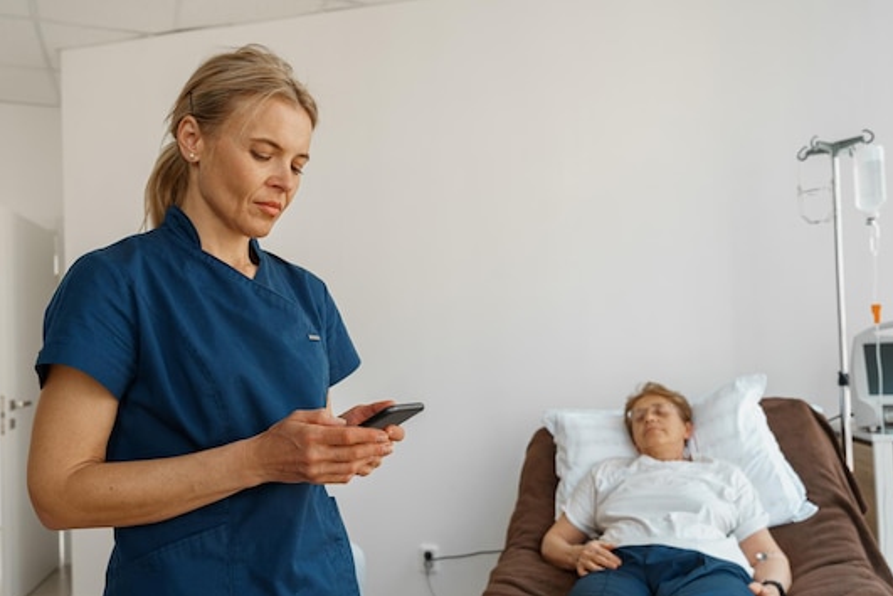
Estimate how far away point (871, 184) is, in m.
2.389
